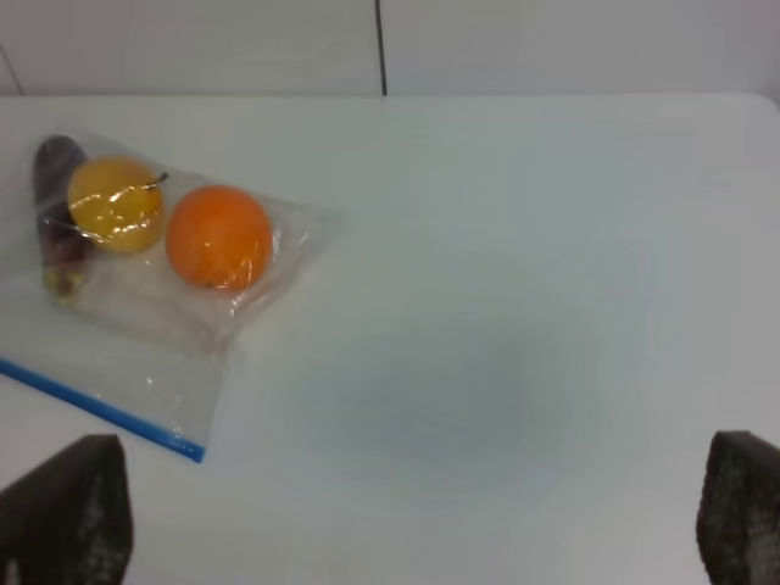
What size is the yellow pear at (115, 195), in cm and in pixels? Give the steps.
Real span ~ 7.1 cm
Endpoints: (113, 250), (118, 156)
Span in pixels = sqrt((118 - 113)**2 + (250 - 156)**2) = 94 px
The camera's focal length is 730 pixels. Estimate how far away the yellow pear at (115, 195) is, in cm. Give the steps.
Depth = focal length * real span / span in pixels = 730 * 7.1 / 94 = 55.1 cm
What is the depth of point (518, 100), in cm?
68.6
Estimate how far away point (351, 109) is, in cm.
68.9
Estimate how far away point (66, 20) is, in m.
0.645
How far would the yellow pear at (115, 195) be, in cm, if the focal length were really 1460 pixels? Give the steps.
Depth = focal length * real span / span in pixels = 1460 * 7.1 / 94 = 110.3 cm
